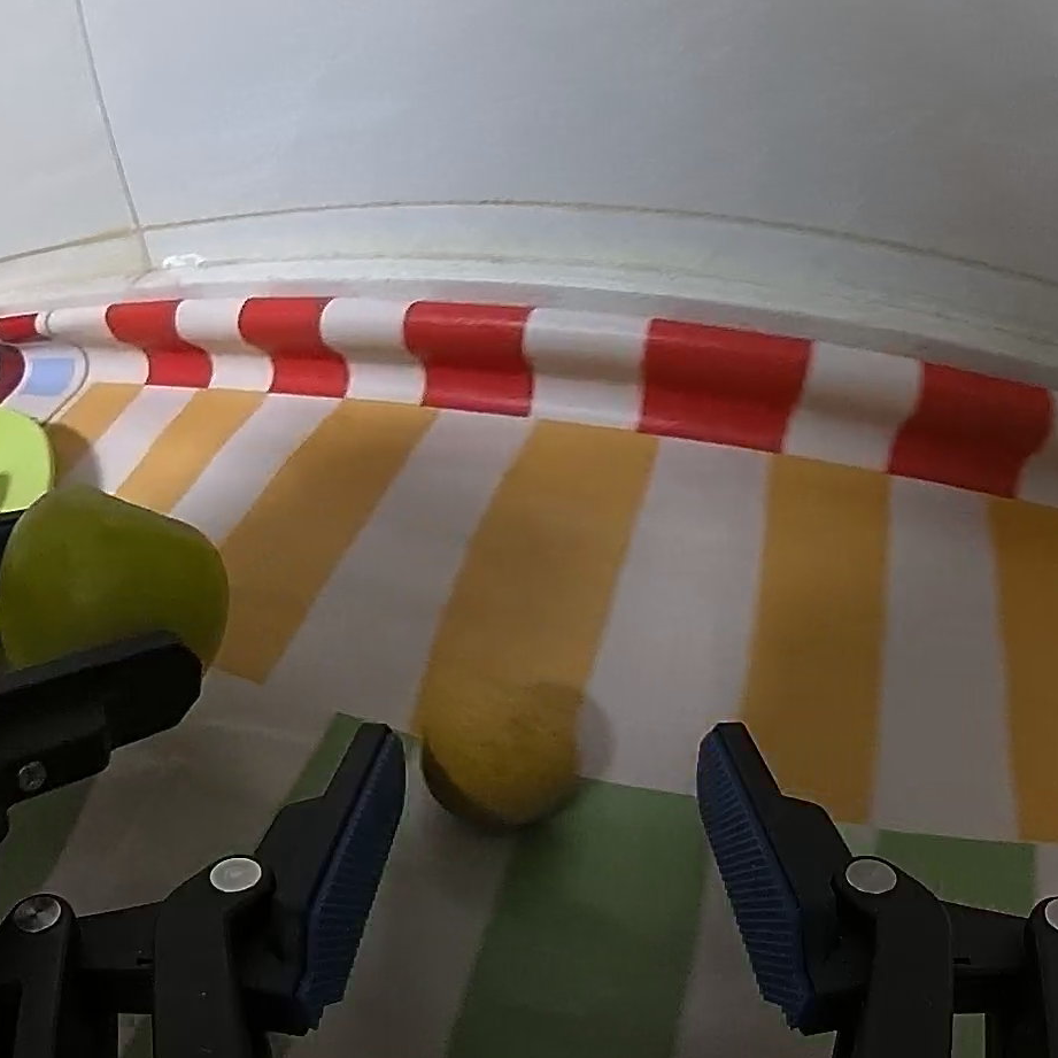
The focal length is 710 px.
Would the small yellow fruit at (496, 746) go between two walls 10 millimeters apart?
No.
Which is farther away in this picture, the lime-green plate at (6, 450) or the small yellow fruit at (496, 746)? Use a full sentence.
Of the pair the lime-green plate at (6, 450) and the small yellow fruit at (496, 746), the one farther out is the lime-green plate.
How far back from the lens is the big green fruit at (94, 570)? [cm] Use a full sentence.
In this image, the depth of the big green fruit at (94, 570) is roughly 10.1 centimeters.
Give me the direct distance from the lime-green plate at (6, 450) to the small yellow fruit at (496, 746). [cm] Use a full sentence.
distance from the lime-green plate at (6, 450) to the small yellow fruit at (496, 746) is roughly 22.5 centimeters
